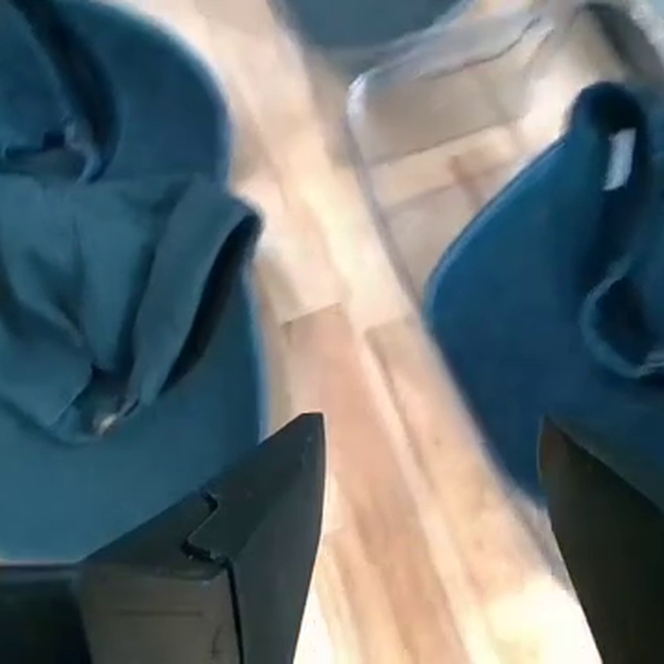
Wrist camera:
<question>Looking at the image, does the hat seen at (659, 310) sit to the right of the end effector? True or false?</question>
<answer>True.</answer>
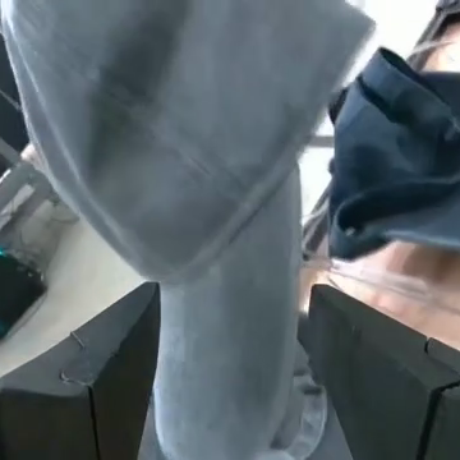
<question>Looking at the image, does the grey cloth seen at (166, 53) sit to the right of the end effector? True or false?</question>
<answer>False.</answer>
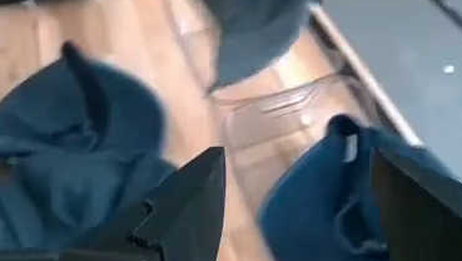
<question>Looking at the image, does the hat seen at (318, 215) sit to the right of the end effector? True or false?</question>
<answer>True.</answer>
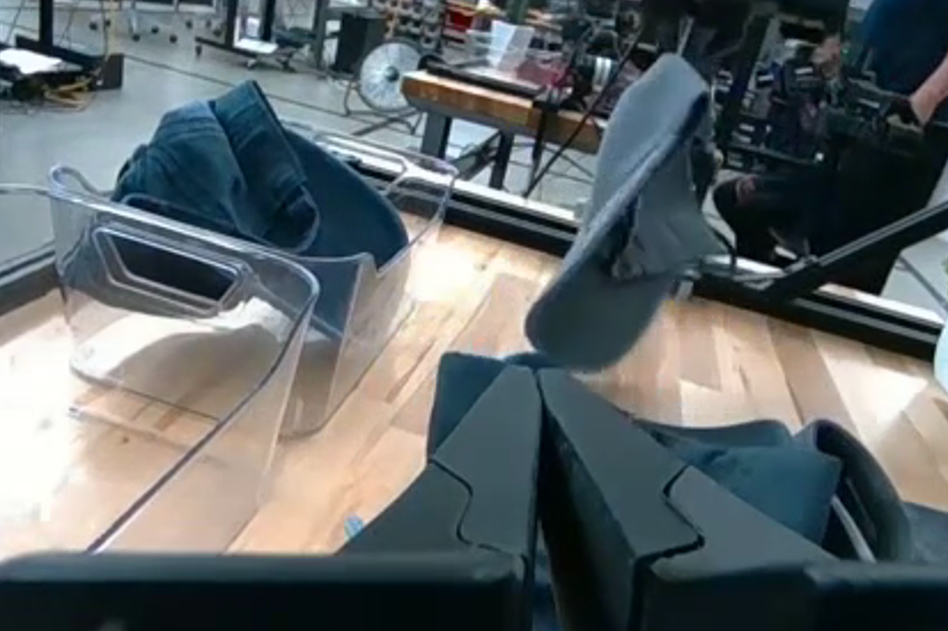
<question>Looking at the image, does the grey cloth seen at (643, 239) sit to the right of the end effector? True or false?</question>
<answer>True.</answer>
